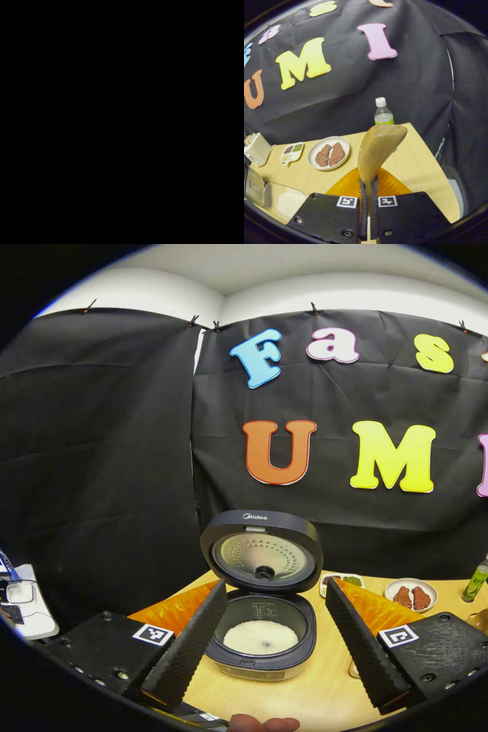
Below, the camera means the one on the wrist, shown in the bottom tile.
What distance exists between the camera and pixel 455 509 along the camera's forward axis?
1.709 feet

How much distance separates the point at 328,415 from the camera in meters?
0.745

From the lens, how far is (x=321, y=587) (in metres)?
0.589

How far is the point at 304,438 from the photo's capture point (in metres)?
0.811

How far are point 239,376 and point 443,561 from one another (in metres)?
1.324

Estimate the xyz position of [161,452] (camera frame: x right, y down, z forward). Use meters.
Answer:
(-0.375, -0.173, 0.907)

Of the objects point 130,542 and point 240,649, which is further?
point 130,542

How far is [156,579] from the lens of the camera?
913 mm

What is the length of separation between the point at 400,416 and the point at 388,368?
0.225 metres

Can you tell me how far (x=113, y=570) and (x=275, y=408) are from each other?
3.486 feet

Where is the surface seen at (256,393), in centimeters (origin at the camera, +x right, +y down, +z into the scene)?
(3.7, -47.9, 89.3)

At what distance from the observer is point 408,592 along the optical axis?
440 mm

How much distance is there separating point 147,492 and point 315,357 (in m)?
0.947

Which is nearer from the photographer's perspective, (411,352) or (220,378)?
(411,352)

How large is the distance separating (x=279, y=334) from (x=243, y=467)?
0.744 metres

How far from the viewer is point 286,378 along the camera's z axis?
80.5 cm

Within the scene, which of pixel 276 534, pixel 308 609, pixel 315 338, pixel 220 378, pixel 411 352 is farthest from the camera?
pixel 220 378

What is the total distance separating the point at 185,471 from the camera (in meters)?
1.012

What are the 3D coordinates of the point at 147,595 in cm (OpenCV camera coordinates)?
(-50.5, 58.3, 86.3)

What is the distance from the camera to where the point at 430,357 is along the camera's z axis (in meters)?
0.453

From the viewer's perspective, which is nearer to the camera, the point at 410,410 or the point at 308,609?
the point at 308,609

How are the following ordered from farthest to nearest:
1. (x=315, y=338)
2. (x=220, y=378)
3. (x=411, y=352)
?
1. (x=220, y=378)
2. (x=315, y=338)
3. (x=411, y=352)

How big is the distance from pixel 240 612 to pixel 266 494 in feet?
1.950
